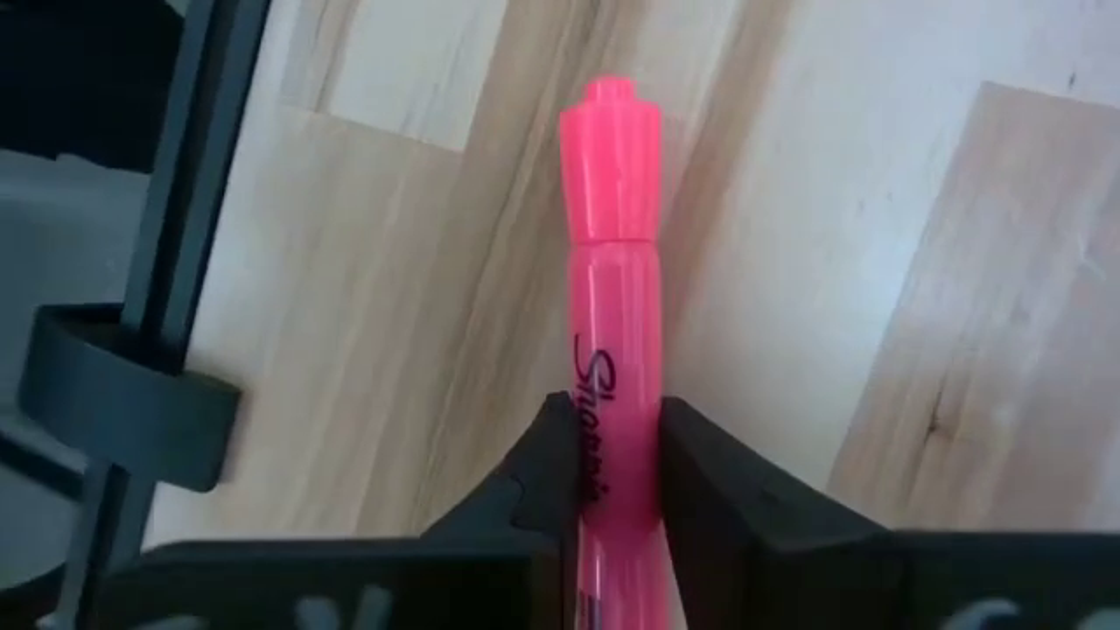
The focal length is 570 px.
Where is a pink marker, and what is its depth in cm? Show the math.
Pixel: (613, 125)
Edge pixels: (574, 354), (660, 353)
Span in the image = √((660 - 574)² + (354 - 353)²) = 86 px
True span ≈ 1.4 cm
Depth = focal length · true span / span in the image = 570 · 1.4 / 86 = 9.3 cm
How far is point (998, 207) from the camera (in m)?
0.090
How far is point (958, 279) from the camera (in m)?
0.092
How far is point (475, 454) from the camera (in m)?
0.113
